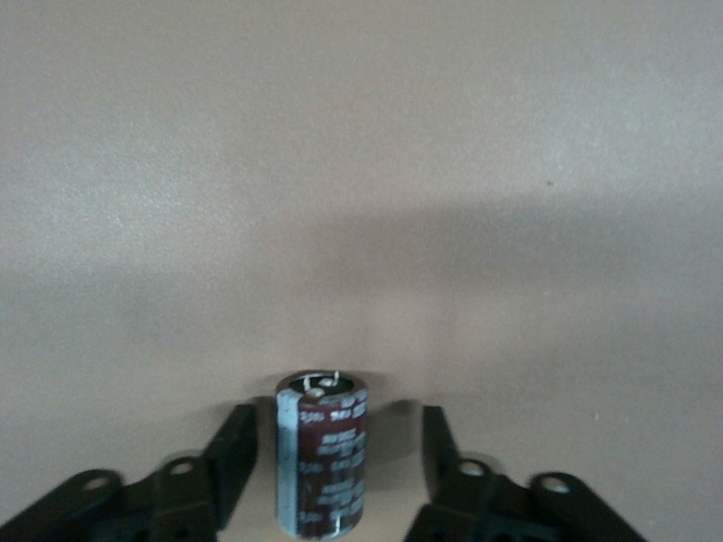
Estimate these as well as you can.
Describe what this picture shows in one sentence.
A dark brown cylindrical capacitor with a pale stripe and printed text stands upright on a plain grey surface between two black gripper fingers.
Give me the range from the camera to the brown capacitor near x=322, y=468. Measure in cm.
approx. 13.4 cm
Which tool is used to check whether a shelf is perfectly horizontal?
A spirit level
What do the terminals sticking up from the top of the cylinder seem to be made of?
Shiny metal
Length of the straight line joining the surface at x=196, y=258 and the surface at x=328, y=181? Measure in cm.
approx. 5.4 cm
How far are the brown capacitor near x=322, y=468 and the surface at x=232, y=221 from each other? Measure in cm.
approx. 8.7 cm
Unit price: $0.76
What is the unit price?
The unit price is $0.76.
